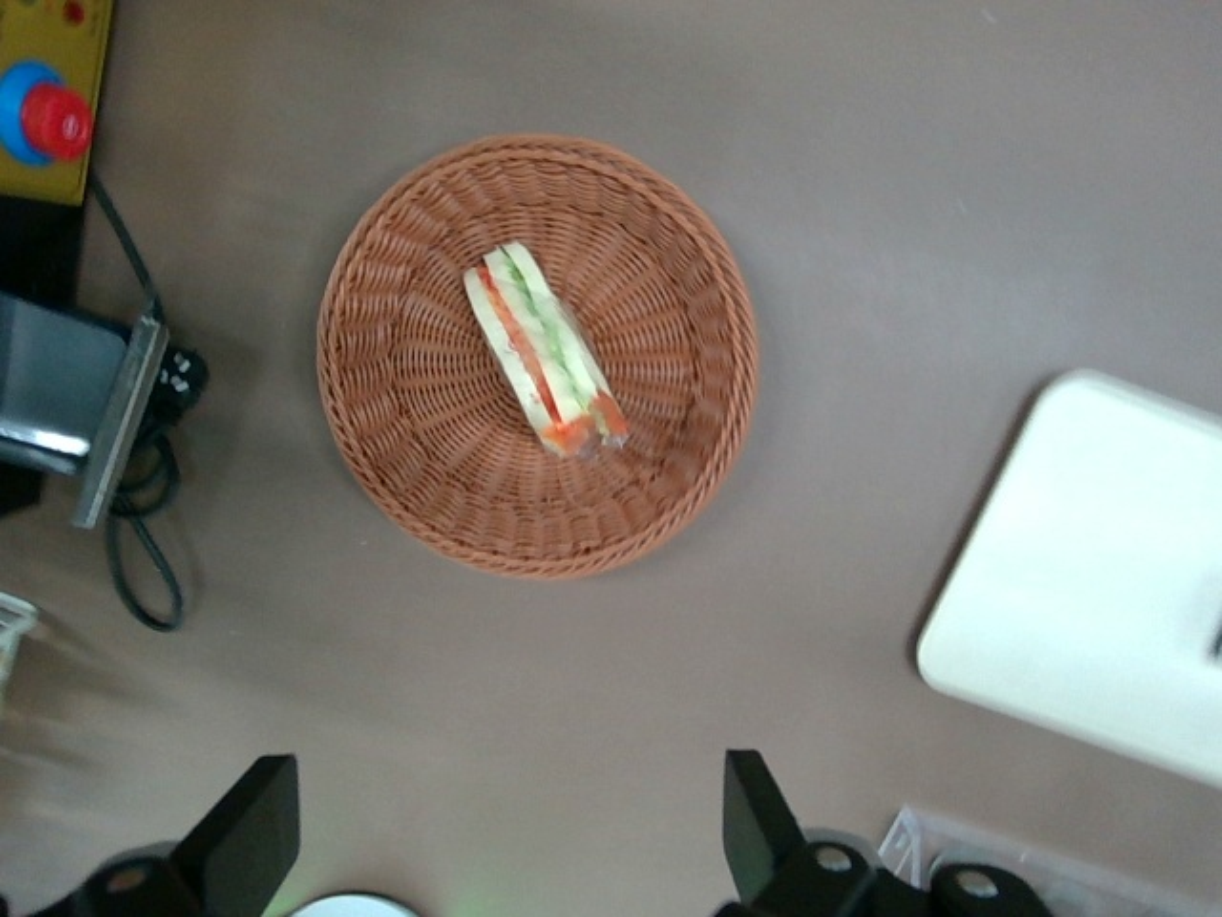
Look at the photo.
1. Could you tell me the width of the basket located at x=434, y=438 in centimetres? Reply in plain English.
Side to side, the width of the basket located at x=434, y=438 is about 28.9 cm.
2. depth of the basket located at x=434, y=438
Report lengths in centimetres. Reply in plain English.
In camera coordinates, the basket located at x=434, y=438 has a depth of 54.6 cm.
